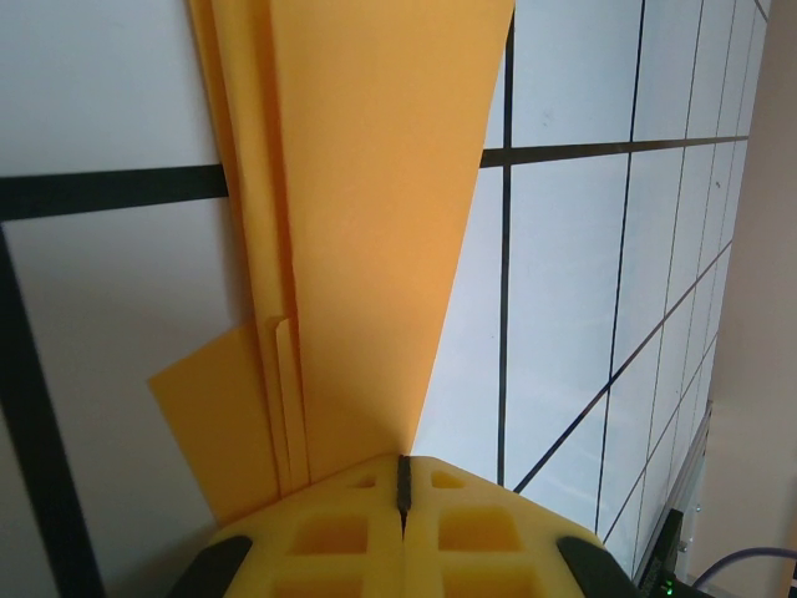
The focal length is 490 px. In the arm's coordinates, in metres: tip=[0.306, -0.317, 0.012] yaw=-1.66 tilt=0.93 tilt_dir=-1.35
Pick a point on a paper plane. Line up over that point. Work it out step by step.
Paper plane: pixel (363, 224)
Spot straight below the gripper: (381, 471)
Error right in the image ≈ -0.009 m
Error up in the image ≈ 0.048 m
Image right, in the arm's axes = (cos(yaw), sin(yaw)) = (cos(-1.66), sin(-1.66)) = (-0.089, -0.996)
Image up, in the arm's axes = (-sin(yaw), cos(yaw)) = (0.996, -0.089)
Move = error right × image right + error up × image up = -0.009 × (-0.089, -0.996) + 0.048 × (0.996, -0.089) = (0.049, 0.005) m
New position = tip + move = (0.306, -0.317) + (0.049, 0.005) = (0.355, -0.312) m
Distance to move = √(0.049² + 0.005²) = 0.049 m
Lined up to begin with (within 0.02 m)? 0.049 ≥ 0.02, so no
